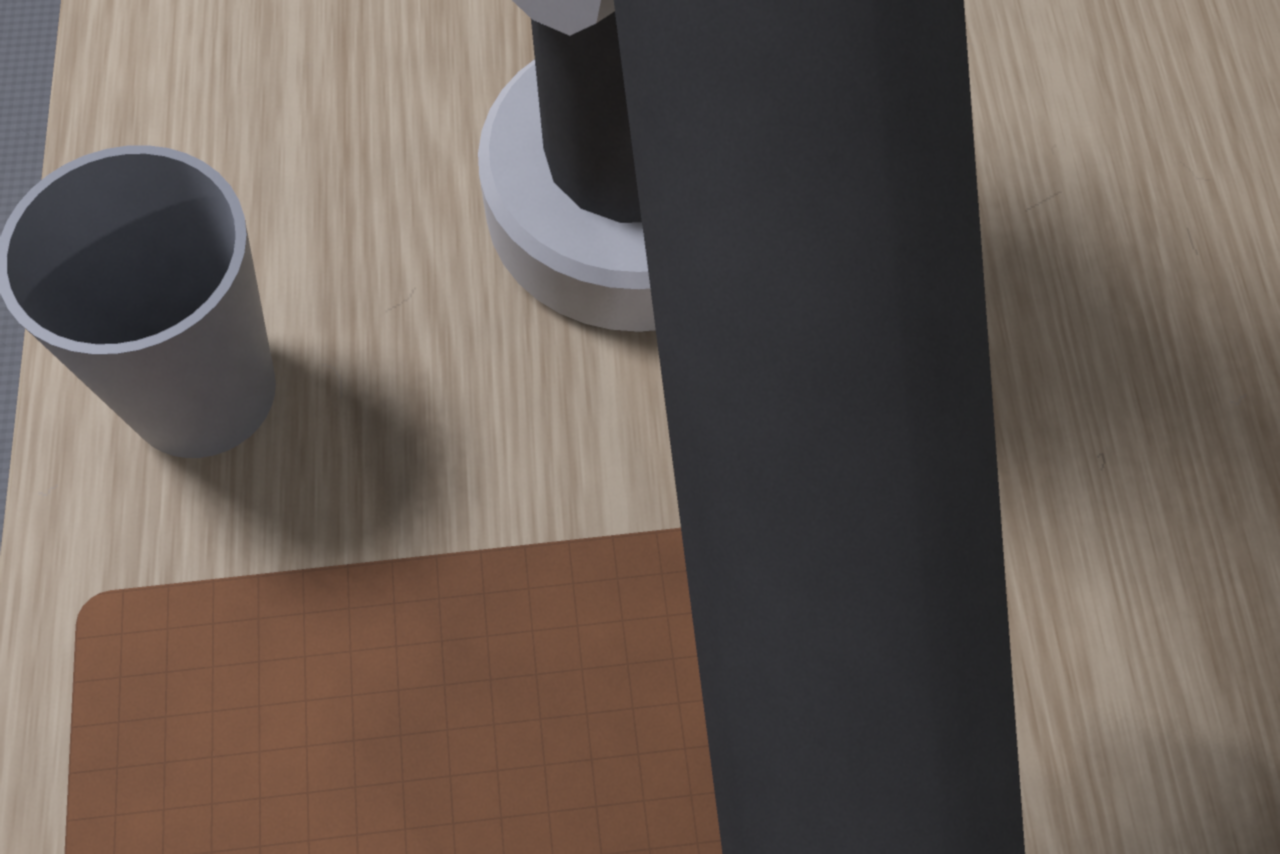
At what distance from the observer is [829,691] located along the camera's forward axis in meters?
0.283

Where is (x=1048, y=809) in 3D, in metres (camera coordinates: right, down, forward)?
(0.119, 0.112, 0.450)

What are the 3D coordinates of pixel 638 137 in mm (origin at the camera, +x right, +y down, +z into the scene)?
(0, -53, 280)

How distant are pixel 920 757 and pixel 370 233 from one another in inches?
12.62

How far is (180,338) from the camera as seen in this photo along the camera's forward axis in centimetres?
42.3

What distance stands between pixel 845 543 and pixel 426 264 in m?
0.293

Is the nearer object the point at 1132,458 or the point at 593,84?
the point at 593,84

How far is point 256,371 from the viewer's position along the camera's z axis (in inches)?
18.87

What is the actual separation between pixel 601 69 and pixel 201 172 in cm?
12.0

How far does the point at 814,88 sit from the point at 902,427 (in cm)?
6.1

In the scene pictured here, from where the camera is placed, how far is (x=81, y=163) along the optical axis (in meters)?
0.446

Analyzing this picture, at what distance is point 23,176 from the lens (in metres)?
1.550

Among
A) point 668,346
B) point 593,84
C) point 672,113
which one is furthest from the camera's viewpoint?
point 593,84

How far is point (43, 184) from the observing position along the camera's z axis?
0.443 m

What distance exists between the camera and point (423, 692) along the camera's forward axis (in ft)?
1.528

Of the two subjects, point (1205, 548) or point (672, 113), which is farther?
point (1205, 548)

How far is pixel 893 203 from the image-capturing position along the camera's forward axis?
0.261 meters

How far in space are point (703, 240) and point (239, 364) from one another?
0.234 meters

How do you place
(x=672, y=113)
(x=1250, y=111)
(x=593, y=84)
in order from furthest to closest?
(x=1250, y=111)
(x=593, y=84)
(x=672, y=113)

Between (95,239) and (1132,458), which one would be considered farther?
(1132,458)

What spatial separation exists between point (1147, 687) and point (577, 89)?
0.248 meters

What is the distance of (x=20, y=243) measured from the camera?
44.0 cm

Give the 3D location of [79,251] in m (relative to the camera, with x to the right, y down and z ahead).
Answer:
(-0.170, -0.053, 0.465)
